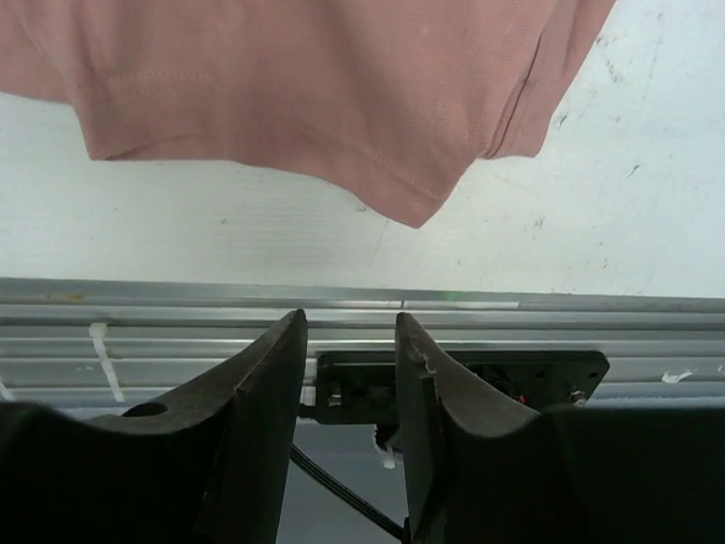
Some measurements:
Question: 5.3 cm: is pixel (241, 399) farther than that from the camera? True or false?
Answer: true

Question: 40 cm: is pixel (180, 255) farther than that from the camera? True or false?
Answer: false

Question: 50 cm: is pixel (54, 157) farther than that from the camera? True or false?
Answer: false

